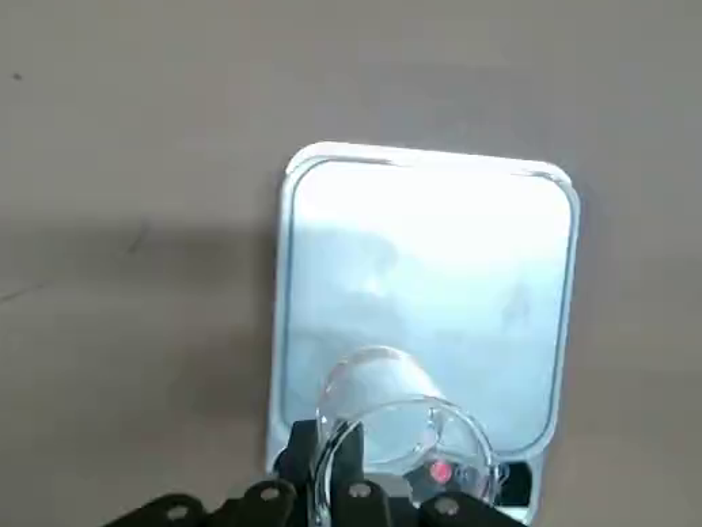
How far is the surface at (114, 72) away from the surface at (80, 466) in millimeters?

about 209 millimetres

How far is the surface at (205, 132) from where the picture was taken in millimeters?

about 269 millimetres

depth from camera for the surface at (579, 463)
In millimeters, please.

about 299 millimetres

